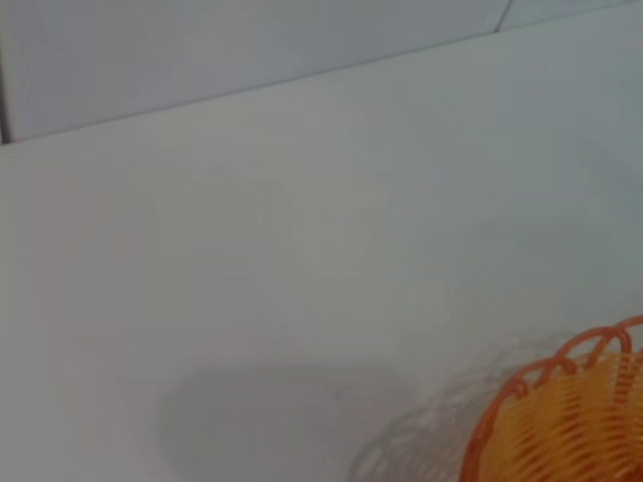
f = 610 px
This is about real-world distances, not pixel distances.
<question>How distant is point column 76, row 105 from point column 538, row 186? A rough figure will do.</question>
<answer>Close to 28 centimetres.</answer>
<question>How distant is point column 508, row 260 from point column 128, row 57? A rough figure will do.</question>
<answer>Close to 23 centimetres.</answer>
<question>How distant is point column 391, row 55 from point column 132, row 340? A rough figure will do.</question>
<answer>Close to 31 centimetres.</answer>
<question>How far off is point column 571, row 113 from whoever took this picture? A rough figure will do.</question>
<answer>47 centimetres or so.</answer>
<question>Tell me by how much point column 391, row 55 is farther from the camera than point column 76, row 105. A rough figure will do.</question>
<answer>Around 14 centimetres, I think.</answer>
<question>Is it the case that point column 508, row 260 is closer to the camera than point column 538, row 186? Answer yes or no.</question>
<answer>yes</answer>
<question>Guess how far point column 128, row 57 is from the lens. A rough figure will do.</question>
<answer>The depth is 32 centimetres.</answer>
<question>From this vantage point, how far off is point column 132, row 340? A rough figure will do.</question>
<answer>26 centimetres.</answer>
